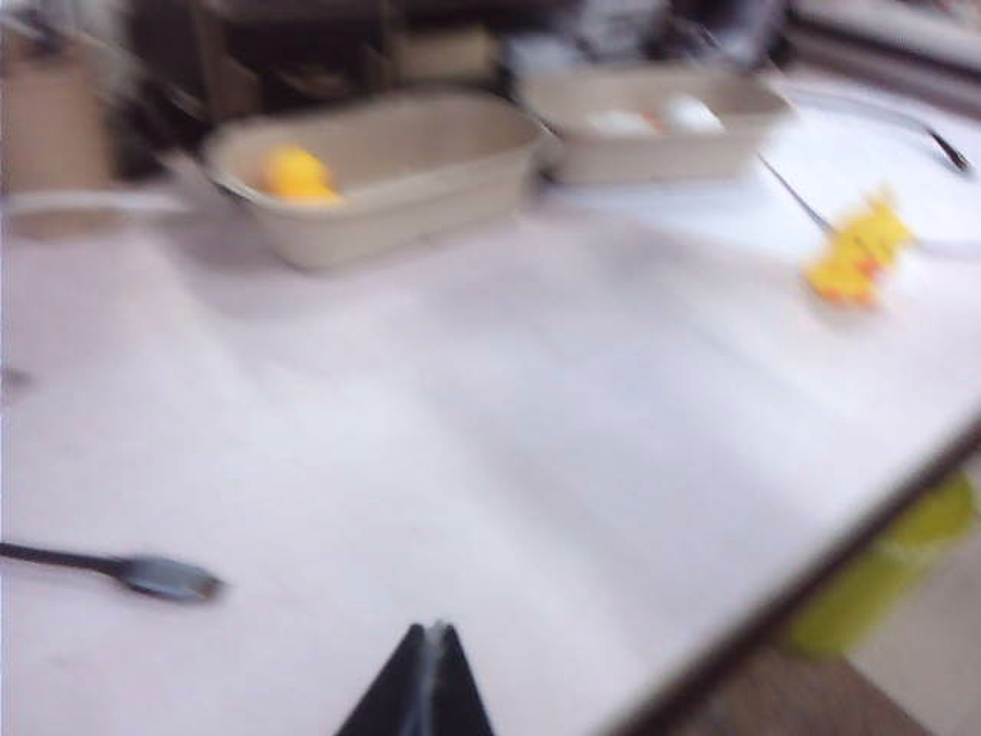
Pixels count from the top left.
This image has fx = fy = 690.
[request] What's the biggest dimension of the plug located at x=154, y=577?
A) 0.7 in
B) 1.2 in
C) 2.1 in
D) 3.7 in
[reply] B
